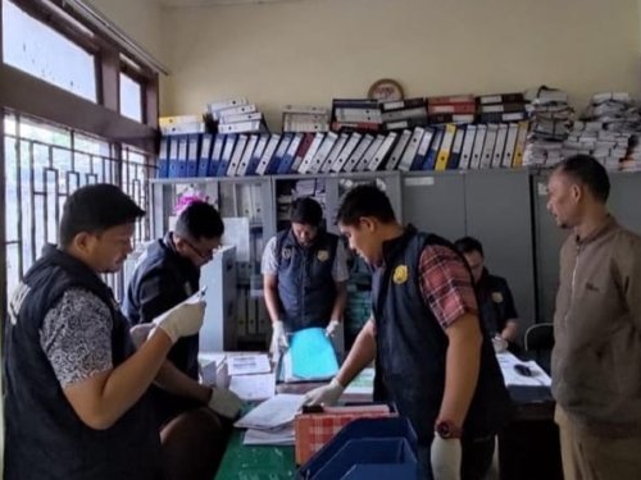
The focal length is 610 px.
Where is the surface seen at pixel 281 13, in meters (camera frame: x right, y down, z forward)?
(-0.28, -1.63, 4.44)

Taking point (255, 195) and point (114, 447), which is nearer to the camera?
point (114, 447)

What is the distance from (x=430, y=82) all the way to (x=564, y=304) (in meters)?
2.83

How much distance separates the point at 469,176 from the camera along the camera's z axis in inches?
154

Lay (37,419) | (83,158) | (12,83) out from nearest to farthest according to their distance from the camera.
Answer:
(37,419)
(12,83)
(83,158)

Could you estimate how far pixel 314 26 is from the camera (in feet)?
14.5

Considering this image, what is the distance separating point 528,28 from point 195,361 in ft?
11.3

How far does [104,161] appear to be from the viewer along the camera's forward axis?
3.53 metres

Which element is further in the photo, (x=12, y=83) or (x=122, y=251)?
(x=12, y=83)

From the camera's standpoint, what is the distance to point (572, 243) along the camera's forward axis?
191 centimetres

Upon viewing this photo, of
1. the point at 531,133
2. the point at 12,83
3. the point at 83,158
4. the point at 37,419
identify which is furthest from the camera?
the point at 531,133

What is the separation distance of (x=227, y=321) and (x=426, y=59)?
2.30 meters

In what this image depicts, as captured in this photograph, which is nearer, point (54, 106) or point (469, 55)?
point (54, 106)

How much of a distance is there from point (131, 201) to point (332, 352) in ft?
4.03

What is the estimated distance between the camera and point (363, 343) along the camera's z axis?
1963 mm

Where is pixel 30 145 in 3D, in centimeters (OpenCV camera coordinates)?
(-119, -39, 264)

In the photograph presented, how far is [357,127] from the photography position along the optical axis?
4.08 metres

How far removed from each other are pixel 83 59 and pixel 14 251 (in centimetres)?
136

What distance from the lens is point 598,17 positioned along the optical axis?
420 centimetres

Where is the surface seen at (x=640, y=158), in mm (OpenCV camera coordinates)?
(2081, -535, 3836)

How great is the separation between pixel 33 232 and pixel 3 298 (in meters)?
0.43

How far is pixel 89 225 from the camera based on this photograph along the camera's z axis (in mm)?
1373

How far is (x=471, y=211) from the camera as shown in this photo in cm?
393
